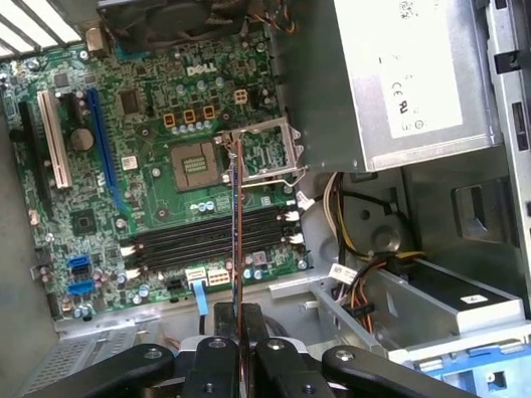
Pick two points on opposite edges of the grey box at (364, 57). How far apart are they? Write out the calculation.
Real size ≈ 14.5 cm
Endpoints: (286, 69), (485, 39)
Apparent size = √((485 - 286)² + (69 - 39)²) = 201 px
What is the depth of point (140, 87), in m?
0.36
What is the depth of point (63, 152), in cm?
35.5
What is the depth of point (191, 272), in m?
0.37
